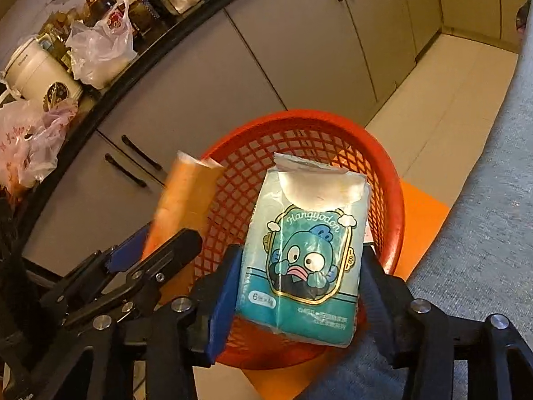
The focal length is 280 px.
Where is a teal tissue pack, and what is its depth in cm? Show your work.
Pixel: (307, 242)
Edge pixels: (244, 243), (361, 256)
Span in pixels = √((361 − 244)² + (256 − 243)²) = 118 px
Physical span ≈ 4.9 cm
Distance from the camera = focal length × physical span / span in pixels = 280 × 4.9 / 118 = 11.6 cm
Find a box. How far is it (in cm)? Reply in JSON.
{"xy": [187, 193], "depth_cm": 16.3}
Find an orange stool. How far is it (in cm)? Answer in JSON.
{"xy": [420, 220], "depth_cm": 30.0}
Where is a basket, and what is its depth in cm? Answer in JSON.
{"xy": [384, 184], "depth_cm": 16.8}
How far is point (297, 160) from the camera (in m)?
0.13
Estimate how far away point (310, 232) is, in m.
0.11
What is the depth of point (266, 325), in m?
0.10
